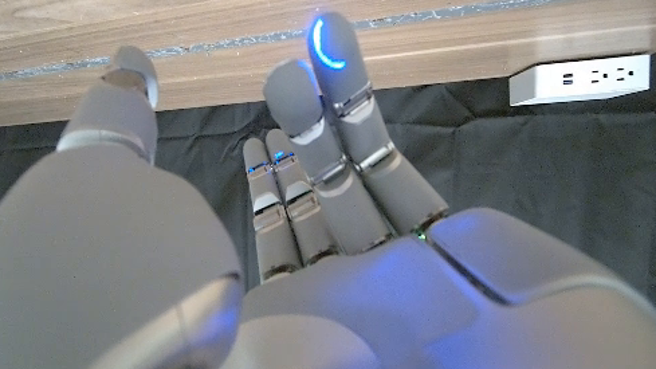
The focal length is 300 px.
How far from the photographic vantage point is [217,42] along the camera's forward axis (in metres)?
0.291

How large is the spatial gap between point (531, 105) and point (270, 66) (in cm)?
46.8

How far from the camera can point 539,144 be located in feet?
1.907

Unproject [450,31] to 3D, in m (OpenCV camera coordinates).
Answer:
(0.123, -0.146, 0.331)

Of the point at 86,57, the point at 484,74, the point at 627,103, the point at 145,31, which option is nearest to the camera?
the point at 145,31

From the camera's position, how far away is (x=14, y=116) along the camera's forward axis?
1.630ft

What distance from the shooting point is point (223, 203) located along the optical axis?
0.600 meters

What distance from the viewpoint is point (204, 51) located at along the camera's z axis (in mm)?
307

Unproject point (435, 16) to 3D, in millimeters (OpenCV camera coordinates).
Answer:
(96, -142, 292)

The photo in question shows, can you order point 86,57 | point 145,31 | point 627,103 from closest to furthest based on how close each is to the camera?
1. point 145,31
2. point 86,57
3. point 627,103

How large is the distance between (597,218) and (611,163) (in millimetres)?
89

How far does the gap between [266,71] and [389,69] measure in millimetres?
174

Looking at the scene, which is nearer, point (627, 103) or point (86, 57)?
point (86, 57)

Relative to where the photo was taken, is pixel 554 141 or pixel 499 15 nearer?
pixel 499 15

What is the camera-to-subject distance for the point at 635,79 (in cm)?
47.6

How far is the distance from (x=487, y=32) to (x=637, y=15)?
0.135 metres

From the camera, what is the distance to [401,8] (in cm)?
26.8

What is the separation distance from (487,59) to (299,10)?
0.304m

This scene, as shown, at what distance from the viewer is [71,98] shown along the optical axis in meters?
0.423

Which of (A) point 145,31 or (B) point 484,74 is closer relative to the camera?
(A) point 145,31

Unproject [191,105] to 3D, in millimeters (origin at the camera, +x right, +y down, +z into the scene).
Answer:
(-263, -139, 537)

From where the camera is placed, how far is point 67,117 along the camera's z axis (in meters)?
0.552

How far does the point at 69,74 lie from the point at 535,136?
72.6 centimetres
